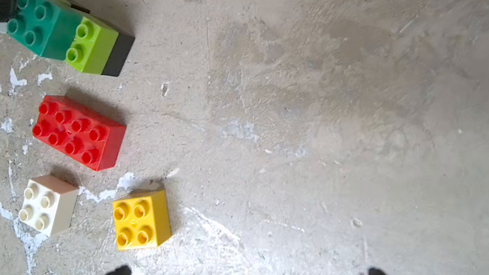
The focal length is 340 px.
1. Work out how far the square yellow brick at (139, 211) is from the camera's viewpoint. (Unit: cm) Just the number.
23.4
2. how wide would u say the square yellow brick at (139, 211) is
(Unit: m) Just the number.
0.036
